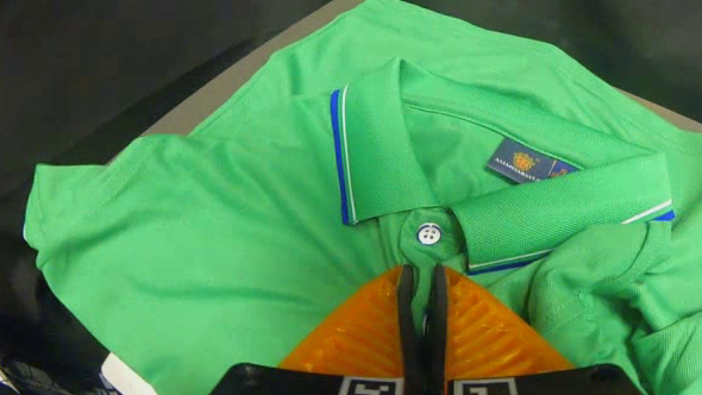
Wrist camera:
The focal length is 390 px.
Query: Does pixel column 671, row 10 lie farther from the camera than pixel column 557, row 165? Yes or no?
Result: Yes.
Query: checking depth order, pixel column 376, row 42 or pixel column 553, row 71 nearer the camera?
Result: Pixel column 553, row 71.
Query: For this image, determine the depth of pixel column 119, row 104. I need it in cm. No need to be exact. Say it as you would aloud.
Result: Sixty-three centimetres.
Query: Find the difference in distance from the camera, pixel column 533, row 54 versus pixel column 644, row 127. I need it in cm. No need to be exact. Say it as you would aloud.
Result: Five centimetres.
